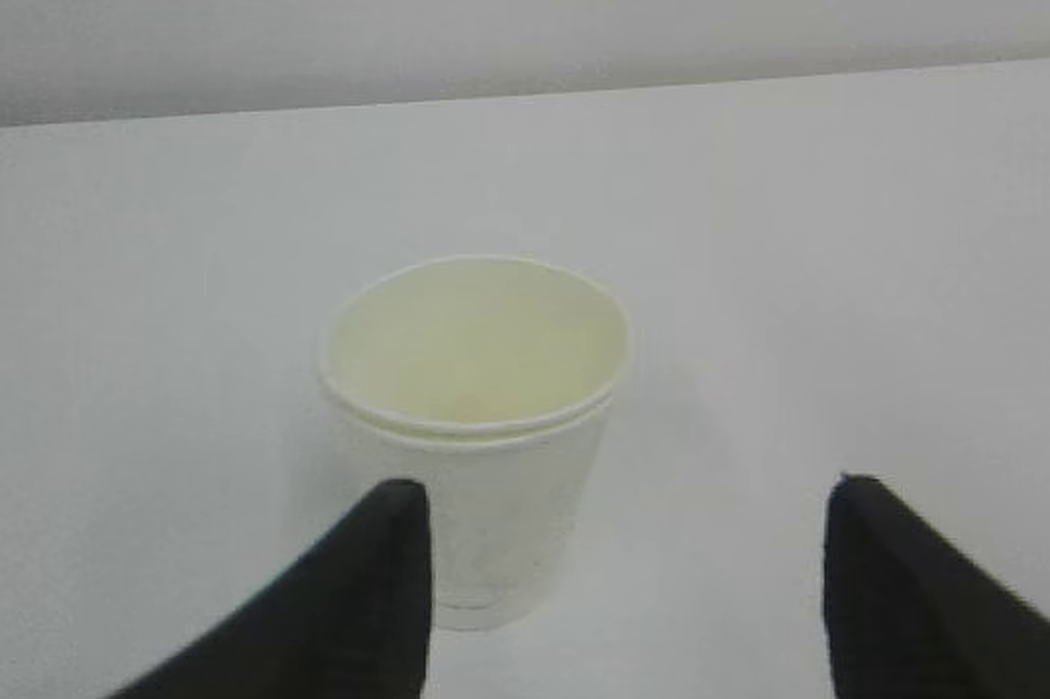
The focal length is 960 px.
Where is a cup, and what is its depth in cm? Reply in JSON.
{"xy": [470, 368], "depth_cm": 27.5}
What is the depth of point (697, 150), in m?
0.49
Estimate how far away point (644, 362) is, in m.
0.36
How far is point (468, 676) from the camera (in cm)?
25.7
